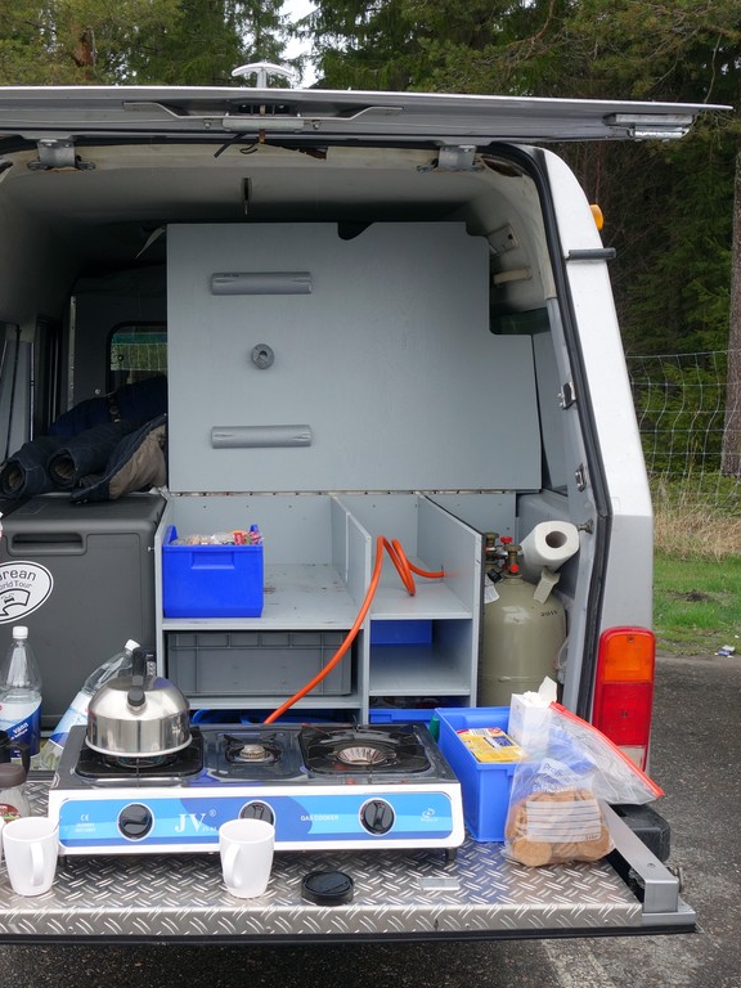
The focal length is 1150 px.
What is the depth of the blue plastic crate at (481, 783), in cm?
219.2
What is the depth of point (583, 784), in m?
1.835
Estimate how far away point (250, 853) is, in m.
1.710
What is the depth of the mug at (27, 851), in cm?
184.0
